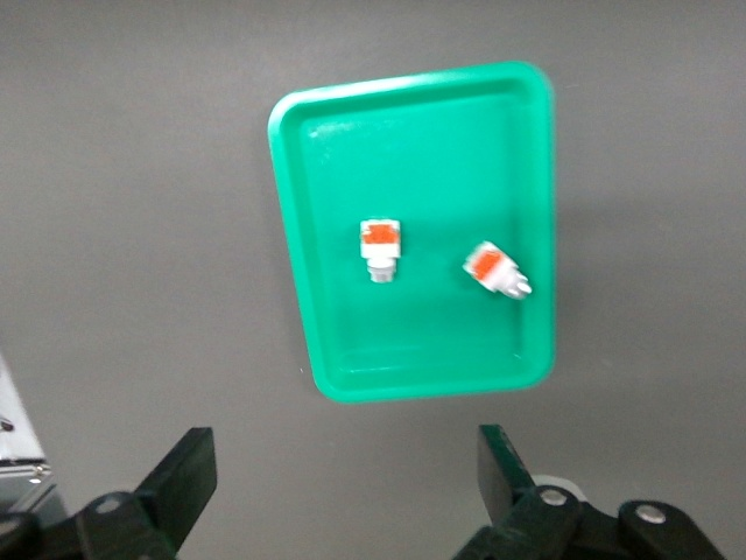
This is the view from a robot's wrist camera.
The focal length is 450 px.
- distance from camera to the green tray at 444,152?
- 0.450 metres
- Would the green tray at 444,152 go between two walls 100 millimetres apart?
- no
